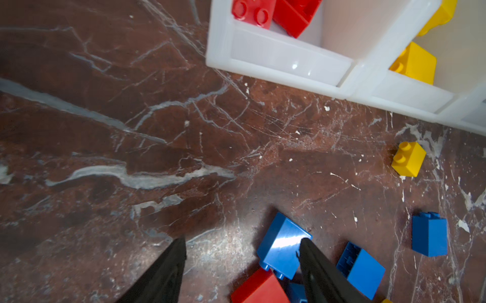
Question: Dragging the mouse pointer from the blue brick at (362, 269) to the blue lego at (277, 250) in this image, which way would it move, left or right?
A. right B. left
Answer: B. left

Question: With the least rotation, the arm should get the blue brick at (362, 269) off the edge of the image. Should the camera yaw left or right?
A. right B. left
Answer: B. left

